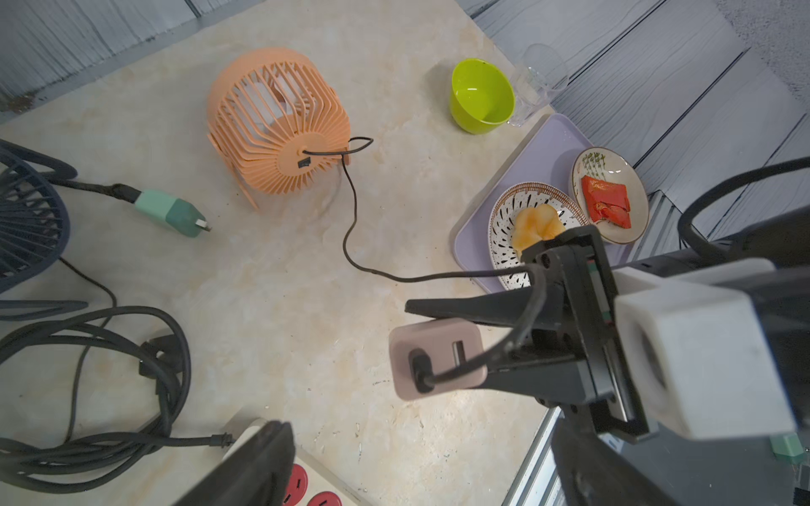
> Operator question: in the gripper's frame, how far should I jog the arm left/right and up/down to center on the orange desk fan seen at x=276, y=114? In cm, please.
left by 13.4 cm and up by 8.7 cm
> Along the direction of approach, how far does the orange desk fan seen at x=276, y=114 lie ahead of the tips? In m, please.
0.248 m
